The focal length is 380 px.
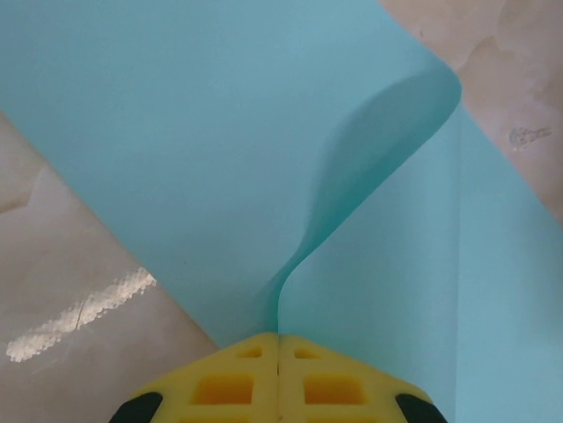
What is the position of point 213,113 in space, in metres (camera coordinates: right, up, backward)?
(-0.018, 0.026, -0.099)

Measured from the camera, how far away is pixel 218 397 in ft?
0.233

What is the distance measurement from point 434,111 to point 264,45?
0.051 m

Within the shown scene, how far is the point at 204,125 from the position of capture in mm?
98

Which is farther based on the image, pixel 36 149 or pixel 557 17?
pixel 557 17

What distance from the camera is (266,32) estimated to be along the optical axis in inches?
3.99

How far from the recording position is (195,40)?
0.323 feet

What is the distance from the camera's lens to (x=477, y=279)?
4.27 inches

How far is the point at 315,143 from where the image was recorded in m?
0.102

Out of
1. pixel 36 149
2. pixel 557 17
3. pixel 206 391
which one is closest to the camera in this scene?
pixel 206 391

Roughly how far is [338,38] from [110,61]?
2.38 inches

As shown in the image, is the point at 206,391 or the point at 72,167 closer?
the point at 206,391

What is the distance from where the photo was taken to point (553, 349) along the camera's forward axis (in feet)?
0.368

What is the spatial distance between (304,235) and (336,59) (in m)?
0.049

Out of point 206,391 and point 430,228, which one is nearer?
point 206,391

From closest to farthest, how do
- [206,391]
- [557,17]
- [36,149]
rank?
[206,391] → [36,149] → [557,17]

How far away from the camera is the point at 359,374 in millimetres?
70

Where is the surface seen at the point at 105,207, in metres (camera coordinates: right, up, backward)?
(-0.044, 0.001, -0.094)

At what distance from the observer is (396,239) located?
104 mm

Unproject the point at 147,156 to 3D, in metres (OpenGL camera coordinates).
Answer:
(-0.034, 0.014, -0.096)

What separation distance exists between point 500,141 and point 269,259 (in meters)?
0.076

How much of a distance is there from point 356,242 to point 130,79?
0.237 feet

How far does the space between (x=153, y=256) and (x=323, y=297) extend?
46mm
